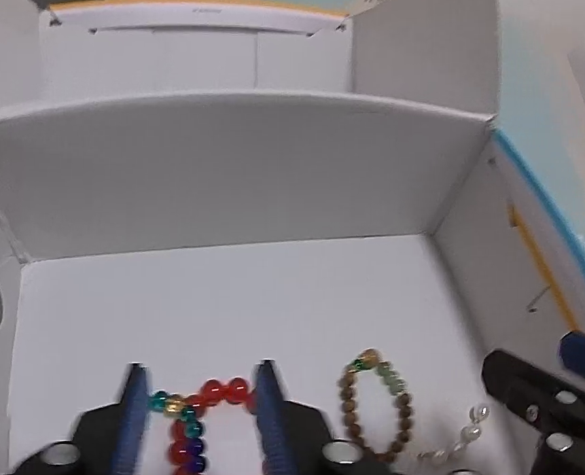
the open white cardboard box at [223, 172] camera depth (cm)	24.2
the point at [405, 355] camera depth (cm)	26.6
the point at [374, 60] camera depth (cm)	41.9
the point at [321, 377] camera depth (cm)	24.3
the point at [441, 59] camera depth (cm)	31.4
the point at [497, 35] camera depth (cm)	25.2
